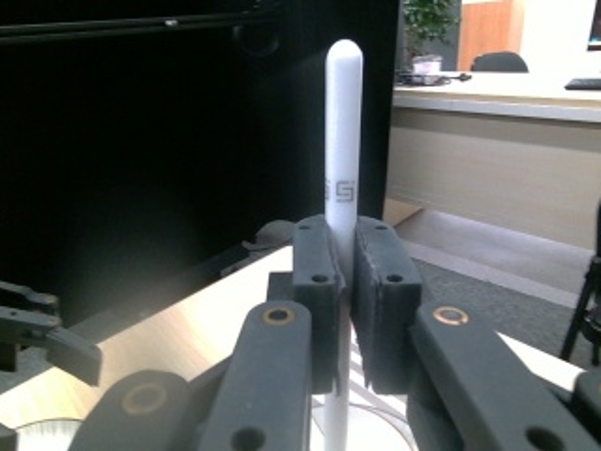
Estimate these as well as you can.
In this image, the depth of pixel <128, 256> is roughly 1.43 meters.
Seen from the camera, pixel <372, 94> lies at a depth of 1.39 meters.
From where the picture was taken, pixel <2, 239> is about 1.12 meters away.
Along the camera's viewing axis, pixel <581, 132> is 1.27 meters out.
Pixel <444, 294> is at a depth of 1.63 meters.
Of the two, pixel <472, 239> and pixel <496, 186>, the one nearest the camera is pixel <496, 186>.
